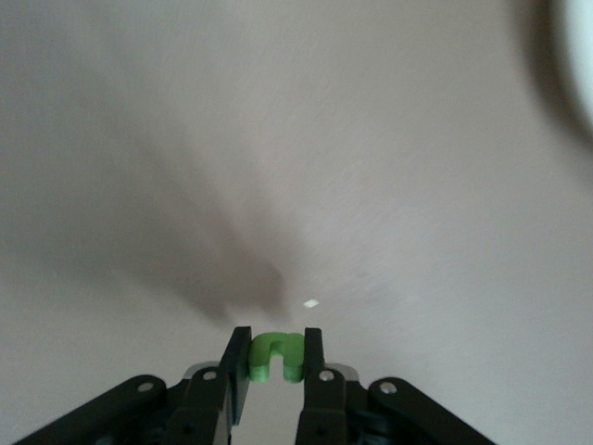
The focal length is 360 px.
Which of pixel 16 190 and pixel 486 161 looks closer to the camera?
pixel 16 190

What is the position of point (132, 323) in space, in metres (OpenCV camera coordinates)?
(-0.079, 0.045, 0.168)

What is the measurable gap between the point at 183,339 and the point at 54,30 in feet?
0.460

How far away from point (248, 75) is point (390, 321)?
139 mm

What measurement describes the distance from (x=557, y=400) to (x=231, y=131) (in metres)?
0.254

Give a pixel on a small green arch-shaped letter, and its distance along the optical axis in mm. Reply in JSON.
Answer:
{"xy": [260, 354], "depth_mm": 142}

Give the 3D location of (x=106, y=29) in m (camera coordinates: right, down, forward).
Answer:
(-0.075, -0.076, 0.137)

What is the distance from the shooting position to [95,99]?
0.469ft

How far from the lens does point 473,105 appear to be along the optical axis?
16.8 centimetres

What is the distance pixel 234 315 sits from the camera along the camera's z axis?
176 millimetres

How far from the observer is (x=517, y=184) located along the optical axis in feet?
0.597

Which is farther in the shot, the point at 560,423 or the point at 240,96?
the point at 560,423

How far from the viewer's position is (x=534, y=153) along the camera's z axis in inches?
7.04

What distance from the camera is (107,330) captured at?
16.7cm

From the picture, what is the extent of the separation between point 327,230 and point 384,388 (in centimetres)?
8.0

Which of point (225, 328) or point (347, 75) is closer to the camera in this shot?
point (347, 75)

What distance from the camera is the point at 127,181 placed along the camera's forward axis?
0.152 meters

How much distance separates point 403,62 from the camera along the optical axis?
0.158 m
